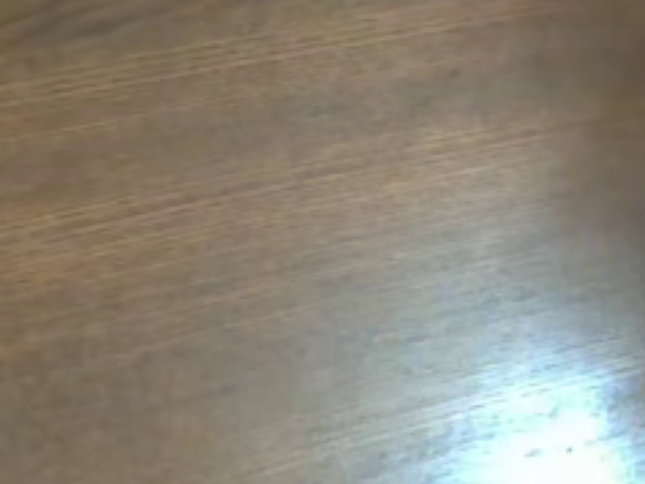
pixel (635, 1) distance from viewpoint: 36.0 centimetres
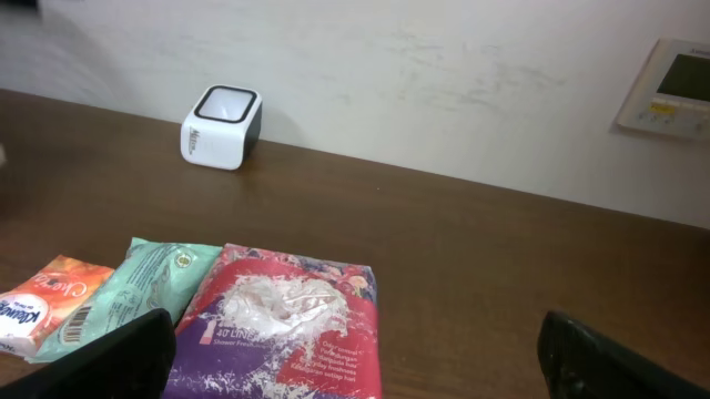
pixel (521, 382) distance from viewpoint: 28.8 centimetres
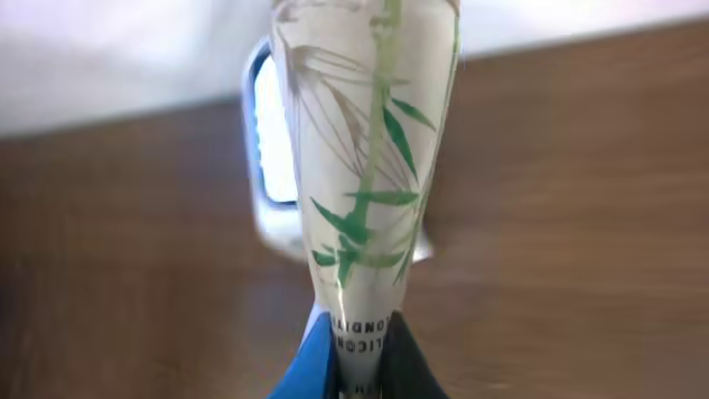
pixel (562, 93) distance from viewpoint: 20.7 centimetres
